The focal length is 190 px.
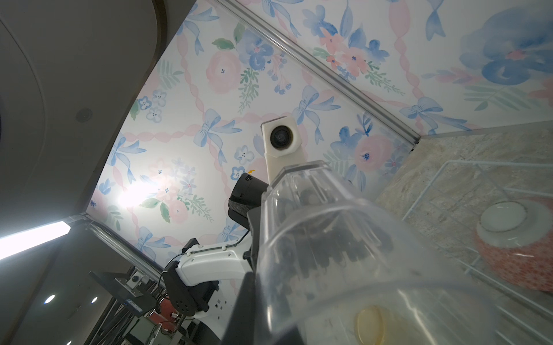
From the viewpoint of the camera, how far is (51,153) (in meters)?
1.635

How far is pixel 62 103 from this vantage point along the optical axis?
59.63 inches

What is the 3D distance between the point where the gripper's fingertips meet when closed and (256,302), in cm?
2.7

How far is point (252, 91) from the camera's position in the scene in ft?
2.429

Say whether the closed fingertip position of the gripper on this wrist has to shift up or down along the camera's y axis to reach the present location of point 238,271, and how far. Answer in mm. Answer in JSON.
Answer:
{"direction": "down", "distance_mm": 107}

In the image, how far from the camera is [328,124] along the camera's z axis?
73.8cm

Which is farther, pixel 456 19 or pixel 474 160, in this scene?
pixel 474 160

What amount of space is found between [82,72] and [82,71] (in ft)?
0.038

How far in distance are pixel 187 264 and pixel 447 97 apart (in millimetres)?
691

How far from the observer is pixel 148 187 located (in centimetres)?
78.8

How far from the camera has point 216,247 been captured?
381 millimetres

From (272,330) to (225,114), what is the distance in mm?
744

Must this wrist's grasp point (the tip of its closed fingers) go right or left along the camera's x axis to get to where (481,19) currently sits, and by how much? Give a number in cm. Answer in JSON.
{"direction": "right", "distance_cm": 34.9}

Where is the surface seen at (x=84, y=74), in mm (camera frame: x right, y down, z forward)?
(-1411, -737, 1544)

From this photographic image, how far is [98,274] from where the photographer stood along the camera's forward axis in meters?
0.732

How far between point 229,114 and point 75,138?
6.050 feet

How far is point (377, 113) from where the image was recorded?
700mm

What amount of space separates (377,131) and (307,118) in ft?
0.861

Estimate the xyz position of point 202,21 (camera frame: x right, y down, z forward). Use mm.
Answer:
(-225, -536, 733)

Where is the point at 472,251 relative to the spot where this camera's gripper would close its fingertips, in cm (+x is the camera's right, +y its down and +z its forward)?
(36.5, 7.8, 23.9)

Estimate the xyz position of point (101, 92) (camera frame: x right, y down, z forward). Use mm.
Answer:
(-1426, -672, 1724)

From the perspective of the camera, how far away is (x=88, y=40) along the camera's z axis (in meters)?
1.452

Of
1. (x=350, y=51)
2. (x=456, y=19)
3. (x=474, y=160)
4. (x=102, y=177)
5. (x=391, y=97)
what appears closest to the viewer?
(x=456, y=19)

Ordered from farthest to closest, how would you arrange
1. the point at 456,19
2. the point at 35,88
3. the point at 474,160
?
the point at 35,88 > the point at 474,160 > the point at 456,19

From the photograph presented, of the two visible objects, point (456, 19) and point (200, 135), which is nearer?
point (456, 19)

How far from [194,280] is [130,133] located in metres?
0.639

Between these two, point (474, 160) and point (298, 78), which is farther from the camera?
point (298, 78)
